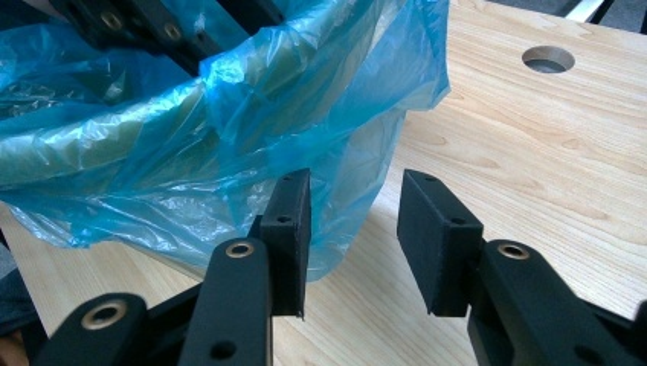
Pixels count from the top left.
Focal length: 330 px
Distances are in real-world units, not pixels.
A straight line from pixel 148,41 to pixel 106,246 would be 253 mm long.
distance from pixel 470,51 to pixel 630,75 is roughly 152 mm
For pixel 428,317 versus pixel 470,51, the deeper object is pixel 470,51.
The estimated depth of pixel 148,41 from the camera is 123 mm.
From the lens, pixel 411,221 is about 98 mm away.
Measured from the camera, pixel 395,199 is 286 mm away.
